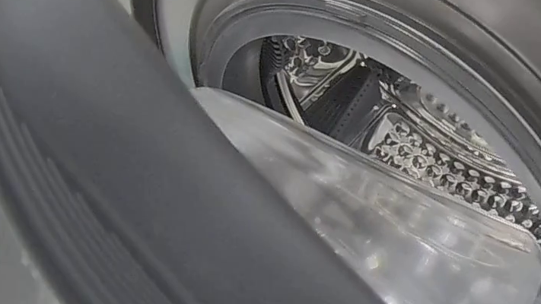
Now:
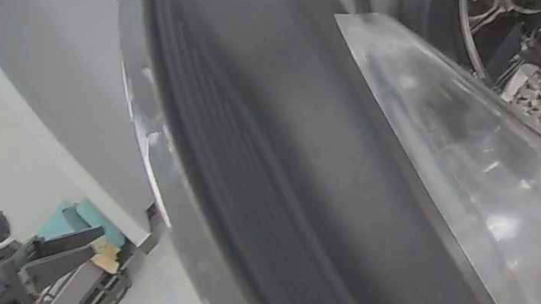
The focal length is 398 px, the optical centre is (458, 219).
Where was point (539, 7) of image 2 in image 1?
hidden
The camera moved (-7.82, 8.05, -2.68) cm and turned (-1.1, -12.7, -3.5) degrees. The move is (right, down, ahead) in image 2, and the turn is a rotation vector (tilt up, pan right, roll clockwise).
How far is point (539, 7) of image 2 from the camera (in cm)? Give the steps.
Match in image 1: hidden, so can't triangulate
Depth ≈ 57.0 cm
